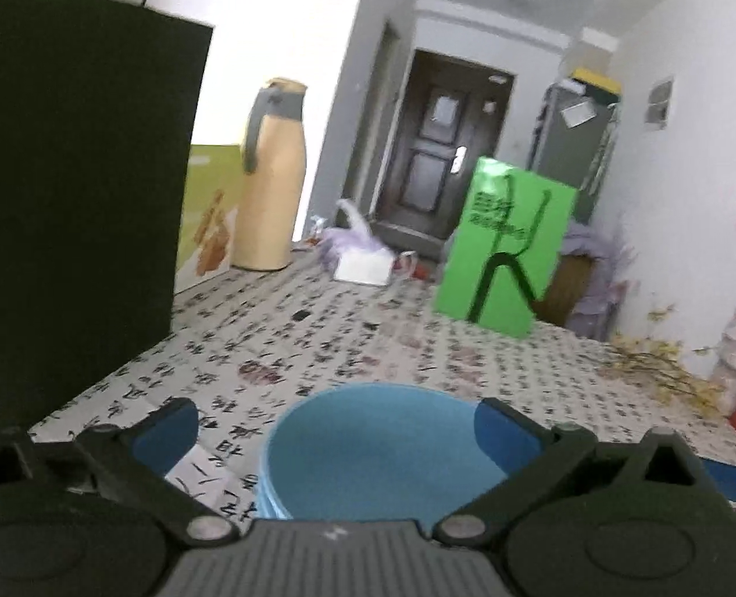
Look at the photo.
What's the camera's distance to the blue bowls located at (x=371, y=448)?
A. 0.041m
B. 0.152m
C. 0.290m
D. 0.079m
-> C. 0.290m
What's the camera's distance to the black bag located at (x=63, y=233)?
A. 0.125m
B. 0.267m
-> B. 0.267m
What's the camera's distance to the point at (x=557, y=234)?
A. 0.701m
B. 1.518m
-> A. 0.701m
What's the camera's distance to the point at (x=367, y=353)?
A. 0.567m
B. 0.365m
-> A. 0.567m
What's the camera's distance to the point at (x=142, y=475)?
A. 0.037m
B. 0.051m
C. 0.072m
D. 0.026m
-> C. 0.072m
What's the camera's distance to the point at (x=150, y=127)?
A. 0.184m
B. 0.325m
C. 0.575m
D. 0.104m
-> B. 0.325m
